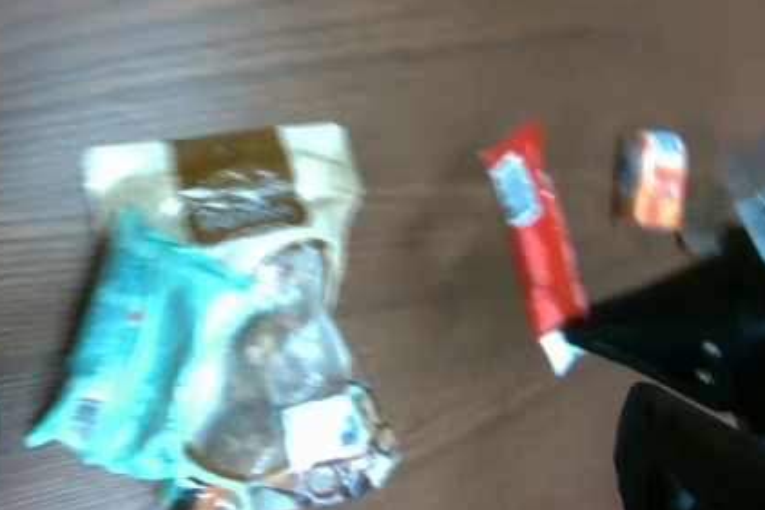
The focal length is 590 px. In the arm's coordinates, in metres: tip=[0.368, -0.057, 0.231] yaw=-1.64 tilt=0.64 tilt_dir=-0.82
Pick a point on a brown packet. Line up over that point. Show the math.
Brown packet: pixel (251, 193)
Where the gripper would land: (87, 266)
Gap right in the picture ~ 0.084 m
Gap up in the picture ~ 0.040 m
Picture right, in the arm's axes = (cos(yaw), sin(yaw)) = (cos(-1.64), sin(-1.64)) = (-0.069, -0.998)
Picture up, in the arm's axes = (-sin(yaw), cos(yaw)) = (0.998, -0.069)
Move = gap right * picture right + gap up * picture up = 0.084 * (-0.069, -0.998) + 0.040 * (0.998, -0.069) = (0.034, -0.087) m
Target = tip + move = (0.368, -0.057) + (0.034, -0.087) = (0.402, -0.144) m
Distance to move = sqrt(0.034**2 + (-0.087)**2) = 0.093 m
Lined up before moving (within 0.02 m)? 0.093 >= 0.02, so no
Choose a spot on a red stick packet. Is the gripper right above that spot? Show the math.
Red stick packet: pixel (513, 158)
Where the gripper would land: (87, 266)
Gap right in the picture ~ 0.174 m
Gap up in the picture ~ 0.056 m
Picture right, in the arm's axes = (cos(yaw), sin(yaw)) = (cos(-1.64), sin(-1.64)) = (-0.069, -0.998)
Picture up, in the arm's axes = (-sin(yaw), cos(yaw)) = (0.998, -0.069)
Move = gap right * picture right + gap up * picture up = 0.174 * (-0.069, -0.998) + 0.056 * (0.998, -0.069) = (0.044, -0.178) m
Target = tip + move = (0.368, -0.057) + (0.044, -0.178) = (0.412, -0.235) m
Distance to move = sqrt(0.044**2 + (-0.178)**2) = 0.183 m
Lined up (within 0.02 m)? 0.183 >= 0.02, so no
